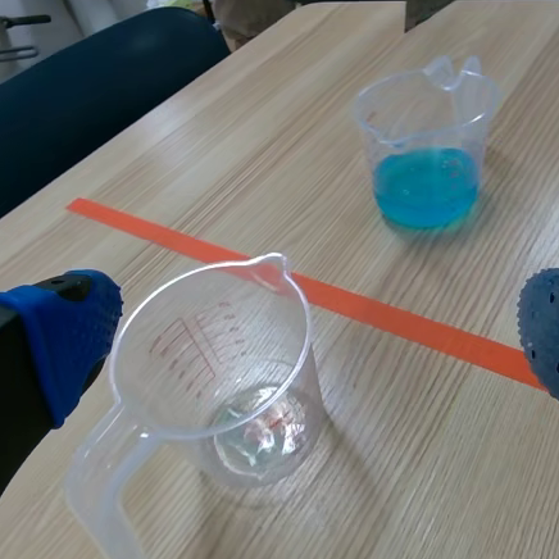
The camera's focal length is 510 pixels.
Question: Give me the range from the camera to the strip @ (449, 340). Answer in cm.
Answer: 29.6 cm

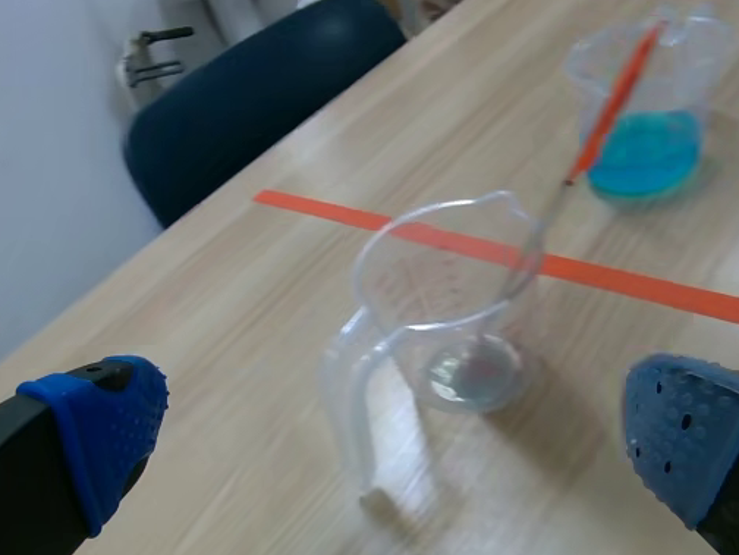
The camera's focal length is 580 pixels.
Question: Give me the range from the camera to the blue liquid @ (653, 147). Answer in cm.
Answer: 36.7 cm

